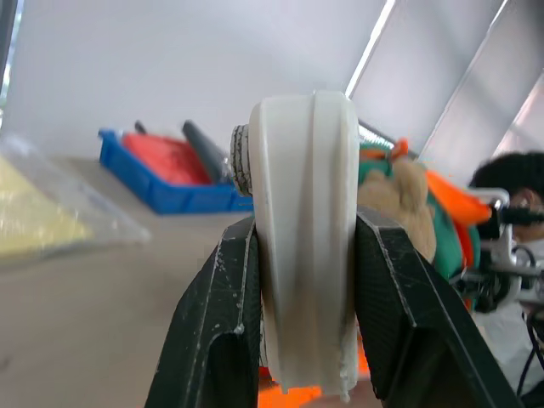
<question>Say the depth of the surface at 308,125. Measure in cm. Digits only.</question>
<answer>8.1</answer>
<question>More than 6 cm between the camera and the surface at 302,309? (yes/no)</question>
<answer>yes</answer>
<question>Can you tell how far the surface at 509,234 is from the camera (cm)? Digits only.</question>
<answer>28.7</answer>
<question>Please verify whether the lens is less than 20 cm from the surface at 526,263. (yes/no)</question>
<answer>no</answer>
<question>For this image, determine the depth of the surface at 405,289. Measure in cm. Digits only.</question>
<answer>6.0</answer>
